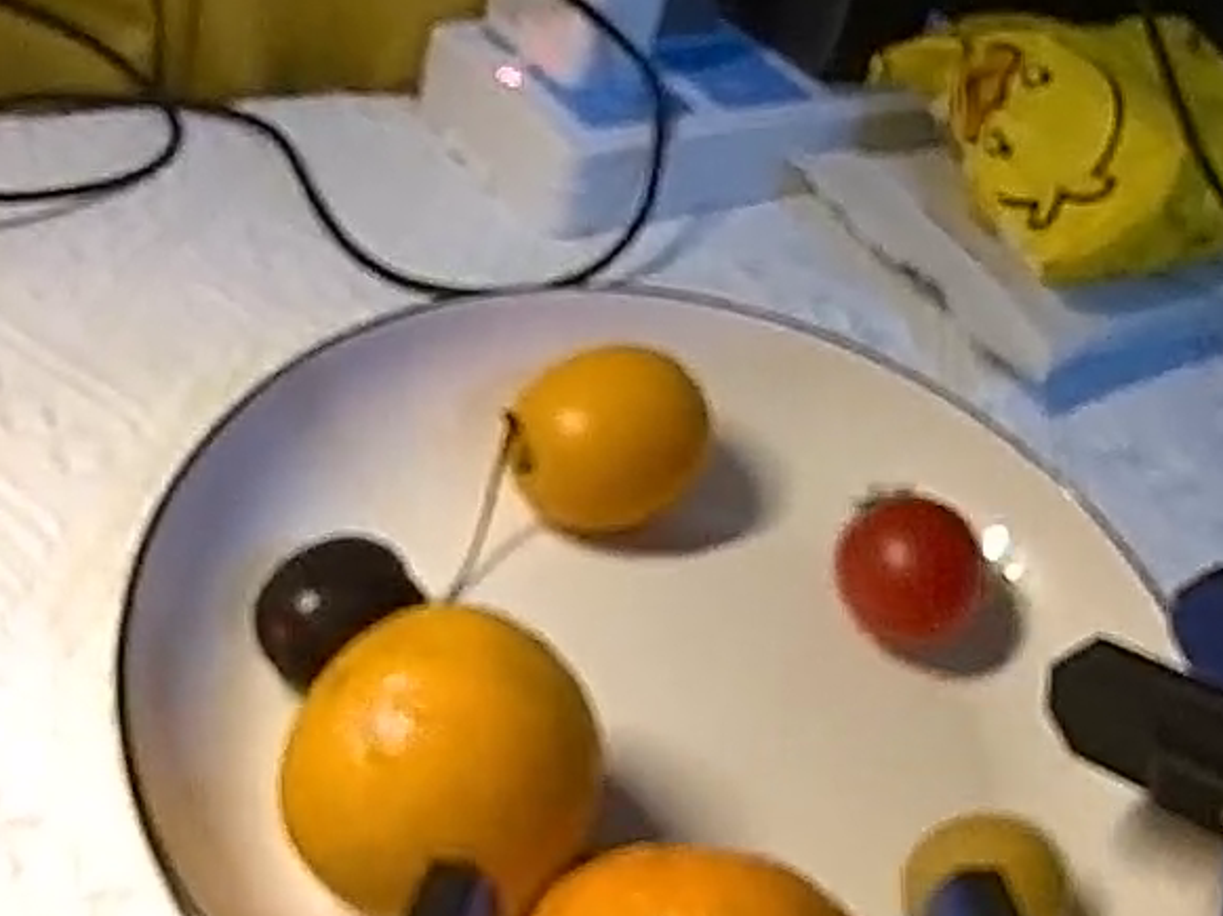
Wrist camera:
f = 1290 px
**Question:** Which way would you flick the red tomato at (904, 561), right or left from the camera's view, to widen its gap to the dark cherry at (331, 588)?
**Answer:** right

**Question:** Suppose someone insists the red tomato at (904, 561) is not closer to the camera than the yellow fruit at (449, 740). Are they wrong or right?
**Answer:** right

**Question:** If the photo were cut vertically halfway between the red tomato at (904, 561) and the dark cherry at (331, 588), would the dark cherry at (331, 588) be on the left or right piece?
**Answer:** left

